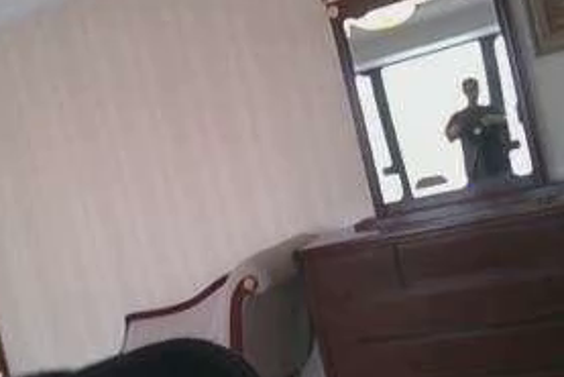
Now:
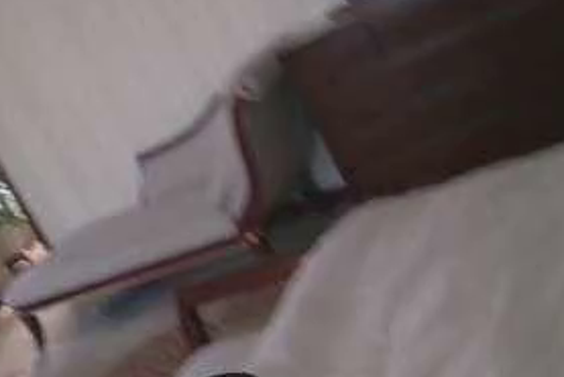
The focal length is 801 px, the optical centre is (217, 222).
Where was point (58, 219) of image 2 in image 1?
[25, 352]
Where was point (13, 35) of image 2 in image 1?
[36, 161]
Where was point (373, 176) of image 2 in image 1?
out of view
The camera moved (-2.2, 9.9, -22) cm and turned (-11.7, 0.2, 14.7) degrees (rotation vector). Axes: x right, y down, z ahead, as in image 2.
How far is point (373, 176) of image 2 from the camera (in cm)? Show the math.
Match in image 1: out of view, so can't triangulate
Depth ≈ 335.1 cm
